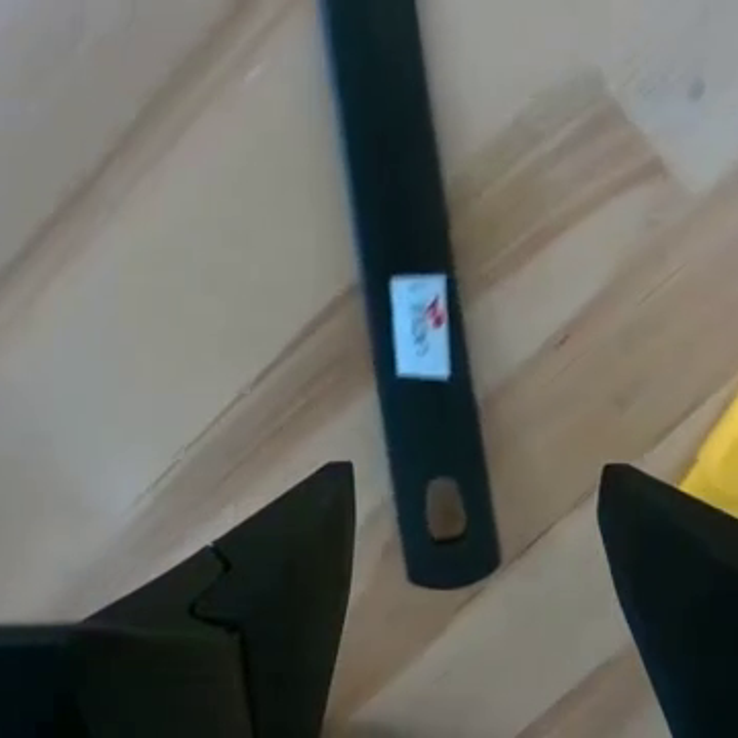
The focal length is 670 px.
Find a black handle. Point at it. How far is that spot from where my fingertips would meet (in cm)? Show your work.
Where the fingertips would meet: pixel (481, 491), depth: about 11.0 cm
Black handle: pixel (384, 109), depth: about 13.8 cm
Ahead = object depth - fingertip depth = 13.8 - 11.0 = 2.8 cm
Right of the fingertips: about -1.8 cm
Down from the fingertips: about -7.4 cm
Distance = sqrt(ahead^2 + right^2 + down^2) = sqrt(2.8^2 + (-1.8)^2 + (-7.4)^2) = 8.1 cm
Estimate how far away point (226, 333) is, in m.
0.153
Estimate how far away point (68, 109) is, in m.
0.135
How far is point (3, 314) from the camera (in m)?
0.146
